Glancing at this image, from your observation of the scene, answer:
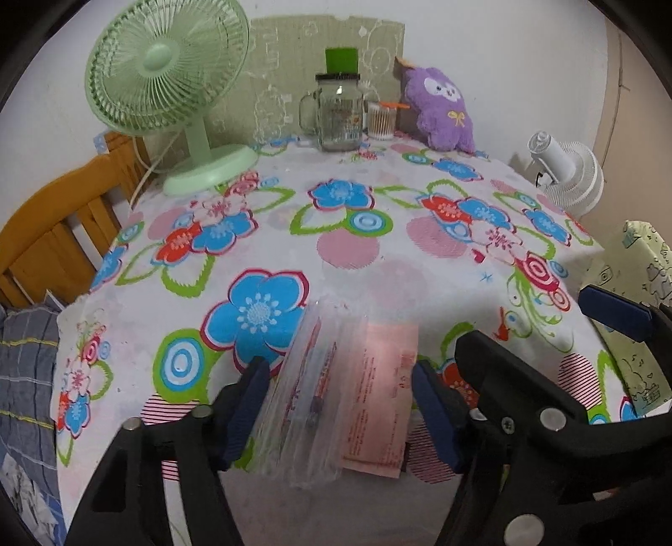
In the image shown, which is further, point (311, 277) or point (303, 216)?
point (303, 216)

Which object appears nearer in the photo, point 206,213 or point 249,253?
point 249,253

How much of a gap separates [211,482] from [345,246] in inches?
7.97

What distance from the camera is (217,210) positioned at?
27.6 cm

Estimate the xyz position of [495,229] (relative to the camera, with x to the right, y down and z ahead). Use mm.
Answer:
(176, -72, 246)

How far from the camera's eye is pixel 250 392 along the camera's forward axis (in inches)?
3.57

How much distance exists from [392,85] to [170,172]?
488 mm

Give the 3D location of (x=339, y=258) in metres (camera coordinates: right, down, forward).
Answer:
(0.000, -0.029, 0.213)

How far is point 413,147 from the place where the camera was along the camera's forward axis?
422mm

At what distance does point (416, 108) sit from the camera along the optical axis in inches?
16.11

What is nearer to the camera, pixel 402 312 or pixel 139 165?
pixel 402 312

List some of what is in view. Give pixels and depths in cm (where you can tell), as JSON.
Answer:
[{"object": "clear packet", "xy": [303, 403]}, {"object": "table", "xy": [378, 269], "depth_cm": 20.5}]

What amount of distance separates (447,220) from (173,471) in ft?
1.049

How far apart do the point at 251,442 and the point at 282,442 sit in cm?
2.8

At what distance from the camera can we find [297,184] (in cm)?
30.9

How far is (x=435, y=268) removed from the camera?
0.206 m

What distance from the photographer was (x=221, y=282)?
19.8 centimetres

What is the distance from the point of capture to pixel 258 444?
0.115 metres
